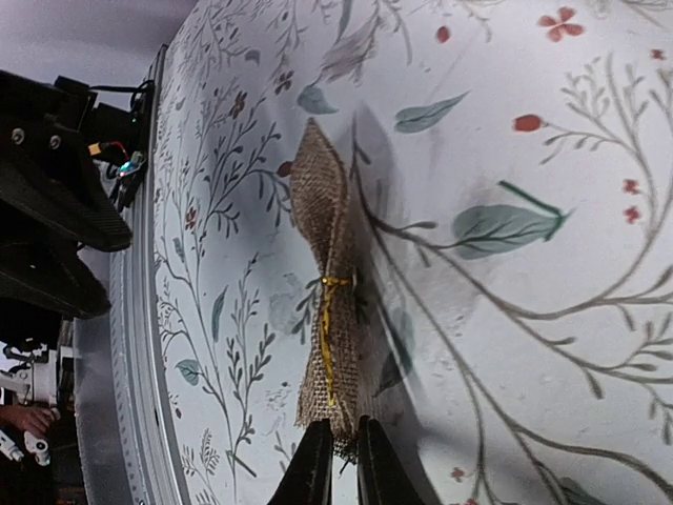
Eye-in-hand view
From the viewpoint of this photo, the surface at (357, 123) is 13 cm away.
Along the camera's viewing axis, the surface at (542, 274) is 7 cm out.
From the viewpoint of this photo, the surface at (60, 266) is 12 cm away.
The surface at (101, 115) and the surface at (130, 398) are 31 cm apart.
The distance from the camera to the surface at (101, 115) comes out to 33 cm.
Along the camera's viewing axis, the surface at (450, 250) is 9 cm out.
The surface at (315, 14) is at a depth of 17 cm.
